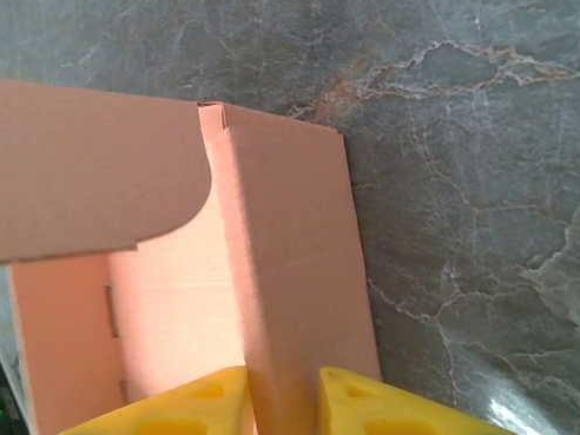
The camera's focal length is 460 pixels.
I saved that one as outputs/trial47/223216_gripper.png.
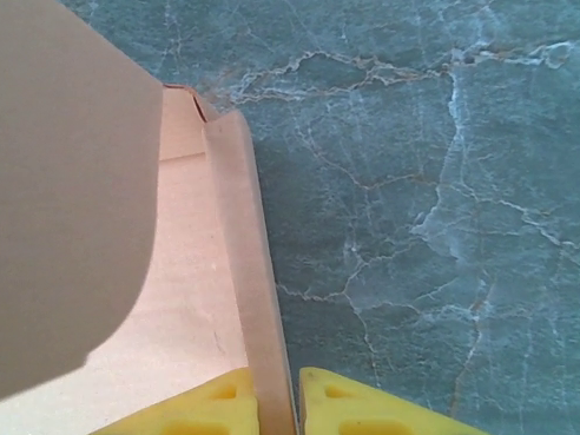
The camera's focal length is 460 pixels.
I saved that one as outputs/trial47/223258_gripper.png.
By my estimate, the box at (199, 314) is 12.1 centimeters from the camera.
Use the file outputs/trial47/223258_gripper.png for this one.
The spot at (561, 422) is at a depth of 11.1 centimeters.
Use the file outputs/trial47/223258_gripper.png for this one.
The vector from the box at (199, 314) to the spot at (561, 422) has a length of 9.3 centimeters.
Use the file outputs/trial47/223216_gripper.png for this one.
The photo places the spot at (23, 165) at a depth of 6.6 centimeters.
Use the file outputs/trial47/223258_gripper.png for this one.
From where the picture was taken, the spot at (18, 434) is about 13.1 centimeters away.
